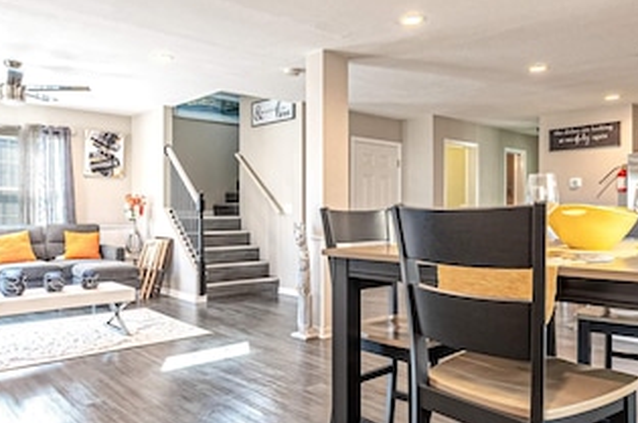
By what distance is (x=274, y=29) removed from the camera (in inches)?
161

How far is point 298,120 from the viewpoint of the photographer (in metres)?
6.93

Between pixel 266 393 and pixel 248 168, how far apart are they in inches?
193

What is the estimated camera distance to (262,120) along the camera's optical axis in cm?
763

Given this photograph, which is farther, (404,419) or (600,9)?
(600,9)

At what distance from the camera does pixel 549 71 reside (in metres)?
5.35

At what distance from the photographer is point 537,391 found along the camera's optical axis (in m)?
1.25

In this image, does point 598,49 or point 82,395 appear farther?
point 598,49

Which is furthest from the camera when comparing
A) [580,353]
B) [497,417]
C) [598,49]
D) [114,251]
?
[114,251]

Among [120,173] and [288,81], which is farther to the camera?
[120,173]

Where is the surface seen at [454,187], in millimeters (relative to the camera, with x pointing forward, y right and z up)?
(9685, 2456, 438)

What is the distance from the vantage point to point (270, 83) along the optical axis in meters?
5.91

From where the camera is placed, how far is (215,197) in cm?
1001

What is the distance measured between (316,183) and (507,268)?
358 cm

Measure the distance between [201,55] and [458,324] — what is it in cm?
410

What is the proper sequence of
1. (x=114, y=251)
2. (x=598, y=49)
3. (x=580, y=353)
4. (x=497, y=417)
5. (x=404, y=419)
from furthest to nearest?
(x=114, y=251) > (x=598, y=49) > (x=404, y=419) > (x=580, y=353) > (x=497, y=417)

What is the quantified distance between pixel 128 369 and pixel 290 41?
2.77 metres

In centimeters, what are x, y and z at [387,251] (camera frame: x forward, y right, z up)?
(193, 25, -14)

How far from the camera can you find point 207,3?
3.57 m

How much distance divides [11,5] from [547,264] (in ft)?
12.4

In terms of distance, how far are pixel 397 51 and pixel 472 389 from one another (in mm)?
3777

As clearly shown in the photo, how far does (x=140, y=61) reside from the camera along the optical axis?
504 centimetres

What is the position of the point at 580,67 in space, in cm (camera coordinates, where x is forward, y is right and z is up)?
(520, 254, 139)
